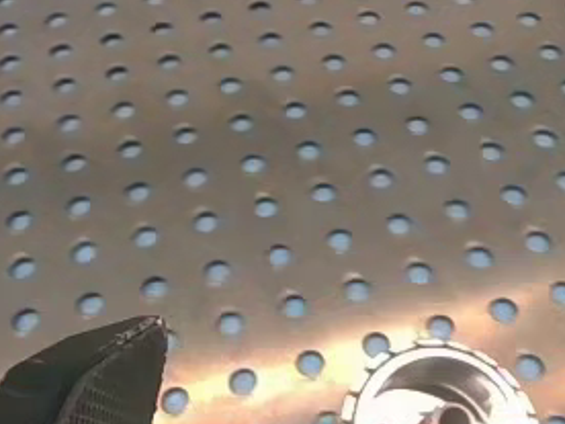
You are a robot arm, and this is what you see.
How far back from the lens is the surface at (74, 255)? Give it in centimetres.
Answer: ~21.8 cm.
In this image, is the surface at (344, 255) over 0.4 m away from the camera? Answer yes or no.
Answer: No.
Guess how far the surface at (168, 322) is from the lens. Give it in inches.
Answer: ~8.0 in.
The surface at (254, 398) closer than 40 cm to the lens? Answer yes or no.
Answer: Yes.
